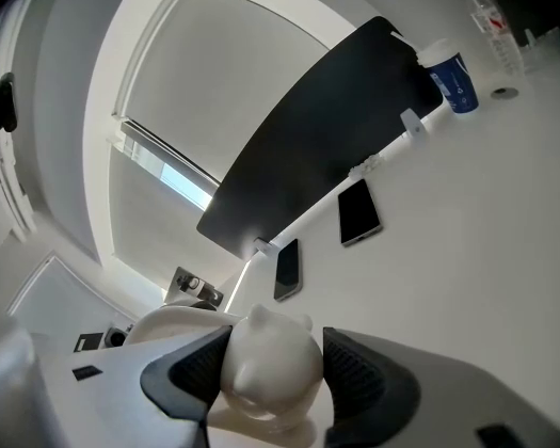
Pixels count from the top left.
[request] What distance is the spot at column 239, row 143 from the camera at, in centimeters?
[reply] 61.8
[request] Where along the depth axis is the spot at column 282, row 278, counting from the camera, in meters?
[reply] 0.346
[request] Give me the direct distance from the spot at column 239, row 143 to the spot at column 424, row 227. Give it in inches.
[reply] 25.8
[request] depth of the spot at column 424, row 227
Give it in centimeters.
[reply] 16.9
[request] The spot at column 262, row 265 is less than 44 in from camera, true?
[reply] Yes.
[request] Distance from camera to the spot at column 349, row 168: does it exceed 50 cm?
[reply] No.
